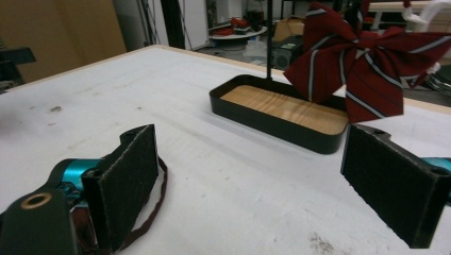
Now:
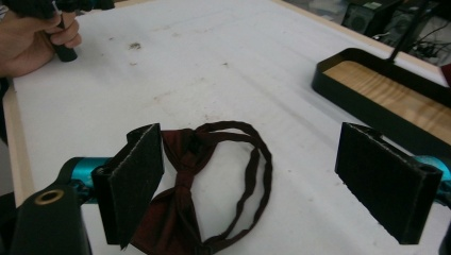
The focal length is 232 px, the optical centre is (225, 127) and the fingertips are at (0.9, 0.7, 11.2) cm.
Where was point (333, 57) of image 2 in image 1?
[225, 85]
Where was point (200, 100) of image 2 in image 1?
[112, 140]
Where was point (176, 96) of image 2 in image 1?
[90, 142]
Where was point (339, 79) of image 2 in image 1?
[232, 99]
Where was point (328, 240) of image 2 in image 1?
[215, 224]
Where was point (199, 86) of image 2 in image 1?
[113, 130]
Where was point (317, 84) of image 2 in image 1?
[214, 107]
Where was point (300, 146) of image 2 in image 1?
[198, 157]
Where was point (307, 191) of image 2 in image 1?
[201, 190]
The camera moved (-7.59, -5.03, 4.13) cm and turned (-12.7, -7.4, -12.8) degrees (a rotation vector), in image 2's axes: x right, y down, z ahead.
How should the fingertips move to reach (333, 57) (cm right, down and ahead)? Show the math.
Match in image 1: (225, 85)
Lens distortion: small
With the camera's turn undone = (225, 85) rotated by (12.7, 7.4, 12.8) degrees = (272, 33)
Parallax in x = 272 − 333 = -61 px
Pixels from centre = 272 − 225 = 47 px
Depth = (focal length × move right − pixels from centre × move ahead) / parallax = (232 × (-7.59) − 47 × 4.13) / (-61) = (-1760.88 − 194.11) / (-61) = -1954.99 / (-61) = 32.0 cm
Right of the camera = (x − centre x) × depth / focal length = (333 − 225) × 32.0 / 232 = 14.9 cm
Down from the camera = (y − centre y) × depth / focal length = (57 − 127) × 32.0 / 232 = -9.7 cm
Offset = (right, down, depth) − fingertips = (14.9, -9.7, 32.0) − (0.9, 0.7, 11.2) = (14.0, -10.4, 20.8) cm
Between the fingers? no
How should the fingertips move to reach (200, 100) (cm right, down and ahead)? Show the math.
Match in image 1: (112, 140)
Lens distortion: small
With the camera's turn undone = (112, 140) rotated by (12.7, 7.4, 12.8) degrees = (150, 68)
Parallax in x = 150 − 200 = -50 px
Pixels from centre = 150 − 225 = -75 px
Depth = (focal length × move right − pixels from centre × move ahead) / parallax = (232 × (-7.59) − (-75) × 4.13) / (-50) = (-1760.88 − (-309.75)) / (-50) = -1451.13 / (-50) = 29.0 cm
Right of the camera = (x − centre x) × depth / focal length = (200 − 225) × 29.0 / 232 = -3.1 cm
Down from the camera = (y − centre y) × depth / focal length = (100 − 127) × 29.0 / 232 = -3.4 cm
Offset = (right, down, depth) − fingertips = (-3.1, -3.4, 29.0) − (0.9, 0.7, 11.2) = (-4.0, -4.1, 17.8) cm
Between the fingers? no
